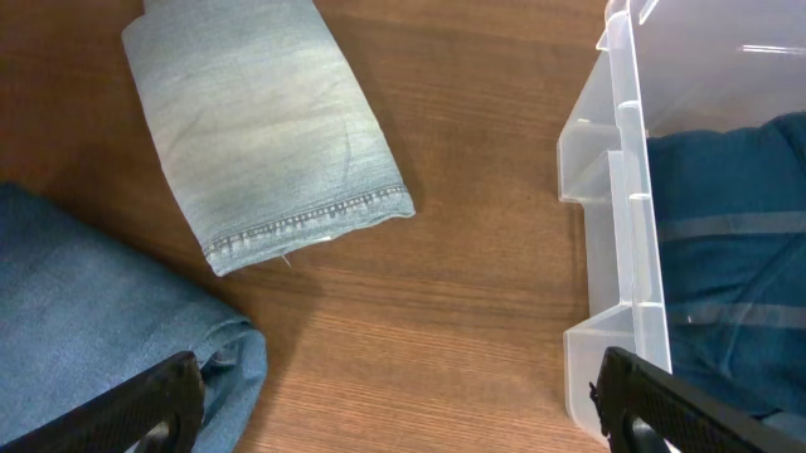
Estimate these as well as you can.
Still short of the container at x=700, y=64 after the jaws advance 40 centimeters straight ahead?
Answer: No.
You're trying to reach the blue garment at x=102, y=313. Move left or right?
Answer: The answer is left.
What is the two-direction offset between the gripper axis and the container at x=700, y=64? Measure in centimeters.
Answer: In the gripper frame, pointing the fingers straight at the container at x=700, y=64 calls for a shift of 20.4 centimeters to the right and 5.1 centimeters up.
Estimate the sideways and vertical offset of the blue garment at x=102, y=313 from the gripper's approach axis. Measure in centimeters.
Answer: Move the gripper 18.4 centimeters to the left and 8.4 centimeters down.
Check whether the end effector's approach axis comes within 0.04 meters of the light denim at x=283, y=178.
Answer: No.
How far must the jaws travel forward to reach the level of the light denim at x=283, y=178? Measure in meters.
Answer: Approx. 0.208 meters.
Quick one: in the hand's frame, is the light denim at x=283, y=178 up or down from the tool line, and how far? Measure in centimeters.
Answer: The TCP, moving up or down in the tool frame to center on the light denim at x=283, y=178, needs to go 2.5 centimeters down.
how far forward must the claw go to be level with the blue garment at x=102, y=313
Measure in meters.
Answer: 0.128 meters ahead.
